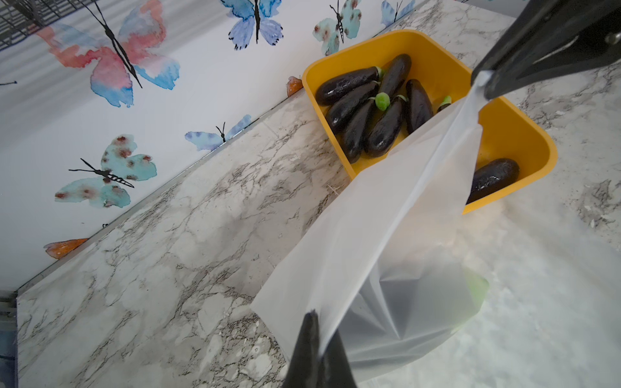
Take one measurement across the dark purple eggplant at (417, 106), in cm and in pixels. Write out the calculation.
Actual size ~ 3.9 cm
Opposite edges: (407, 106), (431, 106)
Size in pixels = 431 - 407 = 24 px
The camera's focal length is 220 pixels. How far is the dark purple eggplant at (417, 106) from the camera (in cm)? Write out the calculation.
Depth = focal length * actual size / size in pixels = 220 * 3.9 / 24 = 35.8 cm
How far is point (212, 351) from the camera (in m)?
0.286
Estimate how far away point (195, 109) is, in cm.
40.3
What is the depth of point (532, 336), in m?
0.249
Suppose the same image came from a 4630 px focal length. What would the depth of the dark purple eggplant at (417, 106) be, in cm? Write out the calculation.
Depth = focal length * actual size / size in pixels = 4630 * 3.9 / 24 = 752.4 cm
